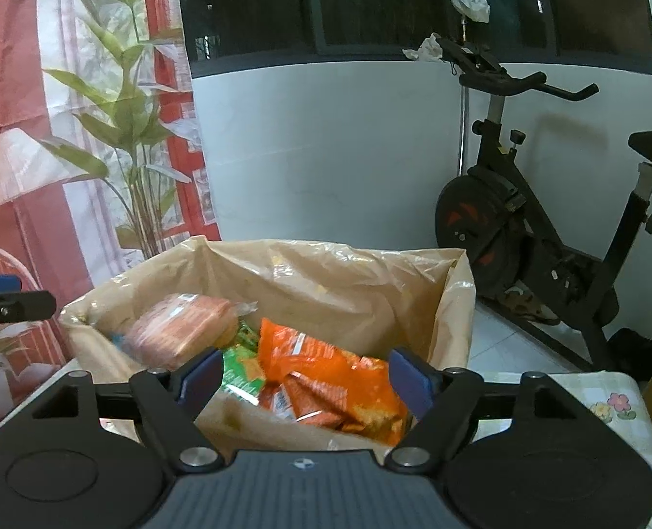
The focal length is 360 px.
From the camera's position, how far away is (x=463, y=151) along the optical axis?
1.437 metres

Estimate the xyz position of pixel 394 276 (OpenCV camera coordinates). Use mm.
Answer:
(57, 10, 298)

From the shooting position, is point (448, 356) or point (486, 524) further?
point (448, 356)

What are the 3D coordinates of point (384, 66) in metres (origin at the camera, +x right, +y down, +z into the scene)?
(0.229, -0.745, 1.211)

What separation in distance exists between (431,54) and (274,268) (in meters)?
1.372

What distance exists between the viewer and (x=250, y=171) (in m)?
1.133

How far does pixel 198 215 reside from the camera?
81.8 centimetres

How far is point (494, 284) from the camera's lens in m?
1.240

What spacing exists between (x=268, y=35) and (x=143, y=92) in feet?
2.400

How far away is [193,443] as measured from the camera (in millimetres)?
59

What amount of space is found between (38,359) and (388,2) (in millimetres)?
1711

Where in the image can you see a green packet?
(242, 370)

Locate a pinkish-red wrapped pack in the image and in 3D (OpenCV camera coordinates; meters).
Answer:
[181,327], at (-0.117, 0.051, 0.276)

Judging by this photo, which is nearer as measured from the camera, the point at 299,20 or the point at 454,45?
the point at 454,45

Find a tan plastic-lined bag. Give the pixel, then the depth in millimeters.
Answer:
[331, 273], 325 millimeters

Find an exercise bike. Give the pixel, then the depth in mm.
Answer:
[549, 244], 920 mm

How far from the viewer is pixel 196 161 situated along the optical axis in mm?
787

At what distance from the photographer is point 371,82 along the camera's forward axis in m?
1.210

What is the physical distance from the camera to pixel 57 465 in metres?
0.042

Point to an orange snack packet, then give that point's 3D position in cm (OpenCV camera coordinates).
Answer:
[336, 380], at (0.7, 7.1, 21.3)

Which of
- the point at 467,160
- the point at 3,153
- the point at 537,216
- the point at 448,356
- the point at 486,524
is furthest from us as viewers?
the point at 467,160

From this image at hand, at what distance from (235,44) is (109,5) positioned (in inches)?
26.57
